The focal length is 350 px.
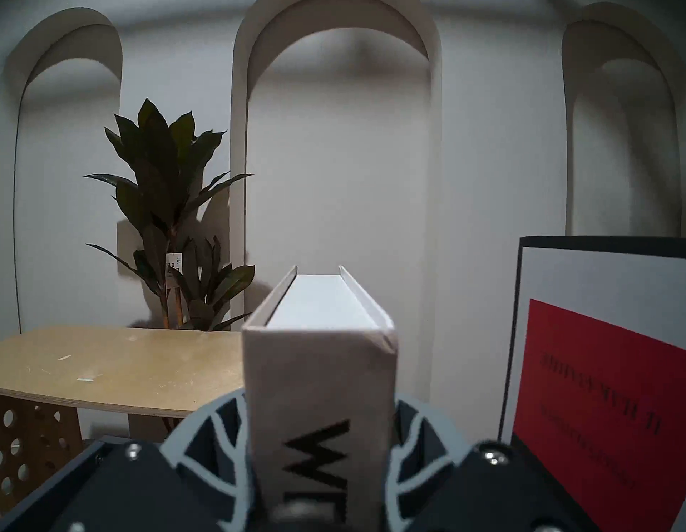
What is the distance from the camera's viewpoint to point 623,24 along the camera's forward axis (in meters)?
1.391

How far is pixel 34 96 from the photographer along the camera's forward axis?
1506 mm

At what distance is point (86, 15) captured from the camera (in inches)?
53.67

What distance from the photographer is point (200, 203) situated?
123.5 cm

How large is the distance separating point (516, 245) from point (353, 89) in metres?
0.946

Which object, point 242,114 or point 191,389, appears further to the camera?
point 242,114

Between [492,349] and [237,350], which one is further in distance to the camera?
[492,349]

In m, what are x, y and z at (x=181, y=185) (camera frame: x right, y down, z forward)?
(-0.565, -0.291, 1.187)

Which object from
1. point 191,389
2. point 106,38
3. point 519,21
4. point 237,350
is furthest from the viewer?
point 106,38

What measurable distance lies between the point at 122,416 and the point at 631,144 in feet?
9.041

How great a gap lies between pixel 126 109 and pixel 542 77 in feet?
5.550

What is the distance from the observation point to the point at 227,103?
1325 mm

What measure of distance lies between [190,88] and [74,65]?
32.80 inches

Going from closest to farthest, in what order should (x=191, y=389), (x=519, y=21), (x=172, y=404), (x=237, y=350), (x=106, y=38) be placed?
(x=172, y=404)
(x=191, y=389)
(x=237, y=350)
(x=519, y=21)
(x=106, y=38)

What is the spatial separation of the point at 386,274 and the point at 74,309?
1568 mm

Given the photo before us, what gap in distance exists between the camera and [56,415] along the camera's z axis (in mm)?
949

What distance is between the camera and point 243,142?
1.492 m

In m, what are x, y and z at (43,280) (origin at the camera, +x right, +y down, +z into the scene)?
(-1.554, 0.055, 1.565)

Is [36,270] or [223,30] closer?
[223,30]

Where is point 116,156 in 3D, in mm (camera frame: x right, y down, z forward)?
(-1062, -526, 1514)

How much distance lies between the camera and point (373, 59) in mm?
1497

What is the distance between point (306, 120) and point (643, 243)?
1551mm

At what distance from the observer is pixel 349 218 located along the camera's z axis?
1.538 metres
